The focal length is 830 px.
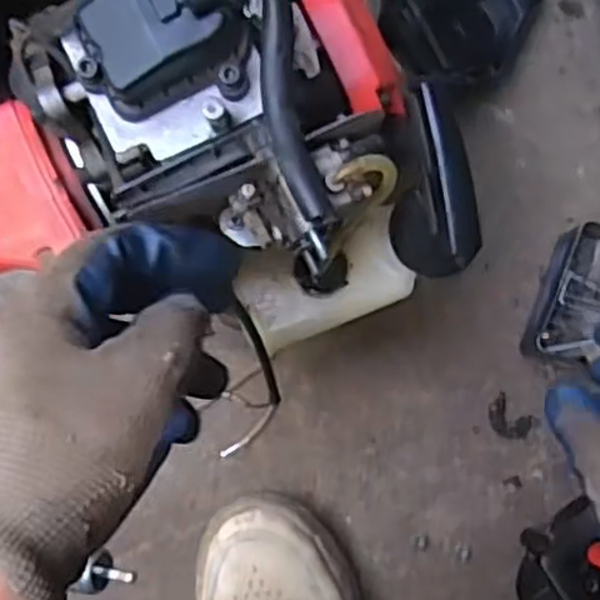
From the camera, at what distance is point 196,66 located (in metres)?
0.329

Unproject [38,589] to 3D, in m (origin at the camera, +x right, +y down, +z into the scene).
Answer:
(-0.079, 0.088, 0.246)

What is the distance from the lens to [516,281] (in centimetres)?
60.7

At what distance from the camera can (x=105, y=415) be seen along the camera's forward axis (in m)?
0.263

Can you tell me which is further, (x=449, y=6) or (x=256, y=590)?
(x=449, y=6)

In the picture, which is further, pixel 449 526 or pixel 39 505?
pixel 449 526

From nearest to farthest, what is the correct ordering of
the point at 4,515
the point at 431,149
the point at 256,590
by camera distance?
the point at 4,515, the point at 431,149, the point at 256,590

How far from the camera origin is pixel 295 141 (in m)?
0.326

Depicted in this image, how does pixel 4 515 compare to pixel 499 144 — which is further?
pixel 499 144

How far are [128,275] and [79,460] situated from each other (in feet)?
0.254

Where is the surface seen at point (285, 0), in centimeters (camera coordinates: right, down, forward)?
(-0.5, -10.9, 32.0)

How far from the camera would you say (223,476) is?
1.939 ft

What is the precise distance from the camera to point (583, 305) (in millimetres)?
570

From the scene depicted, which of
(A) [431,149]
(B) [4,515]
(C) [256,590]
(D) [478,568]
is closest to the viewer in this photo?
(B) [4,515]

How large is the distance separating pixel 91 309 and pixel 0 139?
0.550 ft

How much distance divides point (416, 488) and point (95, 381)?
0.371 meters

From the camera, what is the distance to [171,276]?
325mm

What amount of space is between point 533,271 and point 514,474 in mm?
148

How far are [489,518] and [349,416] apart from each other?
0.409ft

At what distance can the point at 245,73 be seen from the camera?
1.099 ft

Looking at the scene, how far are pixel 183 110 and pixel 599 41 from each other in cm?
41.9

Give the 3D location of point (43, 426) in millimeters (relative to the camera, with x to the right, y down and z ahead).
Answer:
(-80, 40, 259)

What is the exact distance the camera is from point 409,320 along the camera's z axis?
603 mm
